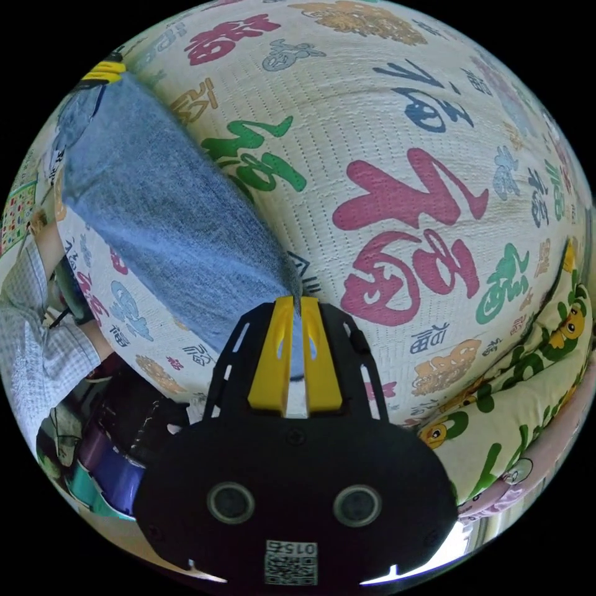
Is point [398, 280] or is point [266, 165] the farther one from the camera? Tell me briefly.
Of the two, point [398, 280] and point [266, 165], the farther is point [398, 280].

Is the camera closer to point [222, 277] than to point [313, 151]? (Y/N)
N.

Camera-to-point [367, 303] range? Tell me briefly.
The z-distance from the camera to point [367, 303] is 199 millimetres.

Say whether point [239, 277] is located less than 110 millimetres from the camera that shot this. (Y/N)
N.

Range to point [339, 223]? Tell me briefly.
Point [339, 223] lies at roughly 154 millimetres from the camera.

